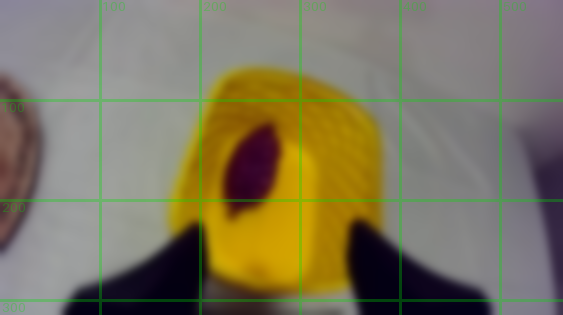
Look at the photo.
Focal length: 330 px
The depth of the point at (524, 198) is 0.557 meters.
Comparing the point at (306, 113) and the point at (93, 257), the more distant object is the point at (306, 113).
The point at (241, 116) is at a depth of 0.383 meters.
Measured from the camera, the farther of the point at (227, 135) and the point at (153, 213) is the point at (227, 135).
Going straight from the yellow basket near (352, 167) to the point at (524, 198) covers 0.471 meters.
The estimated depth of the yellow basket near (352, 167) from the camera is 0.368 meters.
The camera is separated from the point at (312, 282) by 0.327 meters.
